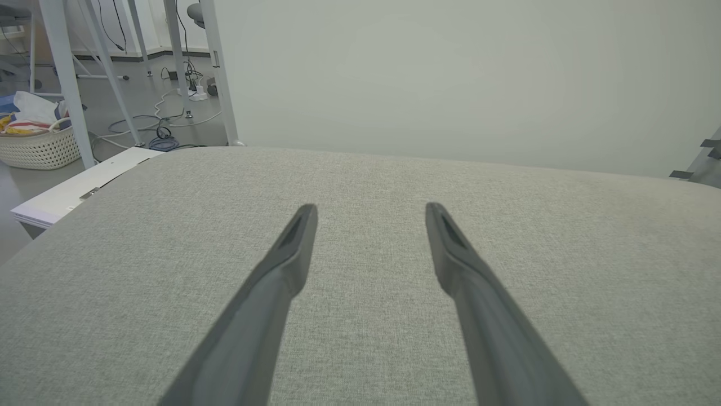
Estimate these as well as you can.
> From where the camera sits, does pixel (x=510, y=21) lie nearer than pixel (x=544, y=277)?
no
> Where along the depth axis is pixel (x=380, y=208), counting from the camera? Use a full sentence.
The range from the camera to pixel (x=380, y=208) is 31.4 cm.
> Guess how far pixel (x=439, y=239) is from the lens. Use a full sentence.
Seen from the camera, pixel (x=439, y=239) lies at a depth of 8.8 cm.
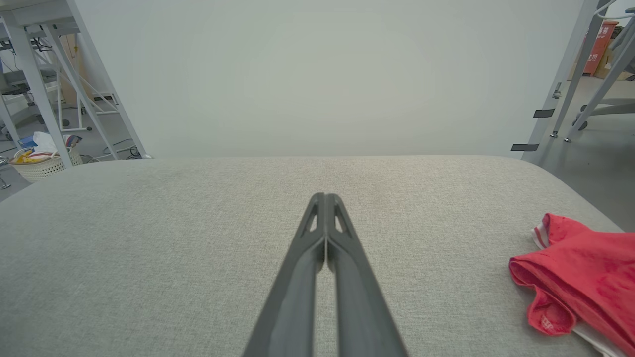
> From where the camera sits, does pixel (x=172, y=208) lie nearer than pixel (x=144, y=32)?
yes
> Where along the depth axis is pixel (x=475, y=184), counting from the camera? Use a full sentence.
The range from the camera to pixel (x=475, y=184) is 37.8 cm.
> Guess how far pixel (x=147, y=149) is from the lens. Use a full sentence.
Seen from the camera, pixel (x=147, y=149) lies at a depth of 83.9 cm.
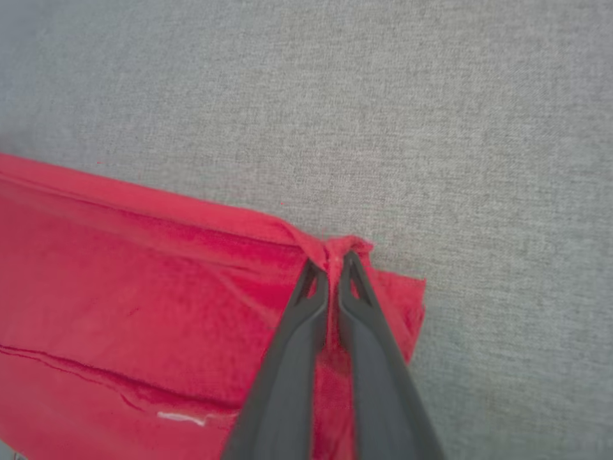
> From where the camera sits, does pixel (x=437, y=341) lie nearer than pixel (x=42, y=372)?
yes
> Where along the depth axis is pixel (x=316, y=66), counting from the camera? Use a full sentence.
The range from the camera to pixel (x=316, y=66) is 16.5 cm.
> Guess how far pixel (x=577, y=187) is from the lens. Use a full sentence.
Seen from the camera, pixel (x=577, y=187) lies at a depth of 11.6 cm.
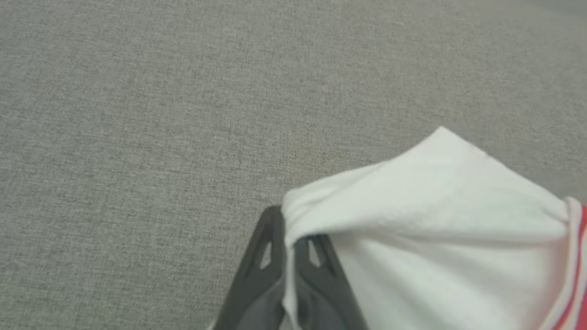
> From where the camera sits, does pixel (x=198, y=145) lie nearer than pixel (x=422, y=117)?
yes
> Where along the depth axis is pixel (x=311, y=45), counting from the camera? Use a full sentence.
The range from the camera to pixel (x=311, y=45) is 25.5 cm.
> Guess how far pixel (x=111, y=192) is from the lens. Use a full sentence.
Seen from the camera, pixel (x=111, y=192) lies at a depth of 16.5 cm.
